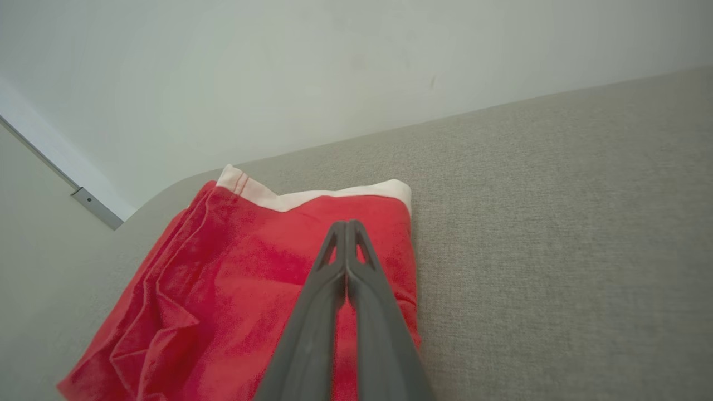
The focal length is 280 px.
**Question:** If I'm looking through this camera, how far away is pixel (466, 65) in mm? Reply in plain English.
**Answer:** Maybe 427 mm.

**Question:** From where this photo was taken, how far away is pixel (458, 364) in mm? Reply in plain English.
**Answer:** Approximately 133 mm.

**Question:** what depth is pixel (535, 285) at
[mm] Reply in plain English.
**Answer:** Roughly 143 mm from the viewpoint.

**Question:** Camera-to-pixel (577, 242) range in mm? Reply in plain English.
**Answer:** I'd estimate 150 mm.

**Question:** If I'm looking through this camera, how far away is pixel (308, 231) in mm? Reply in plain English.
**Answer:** About 186 mm from the camera.

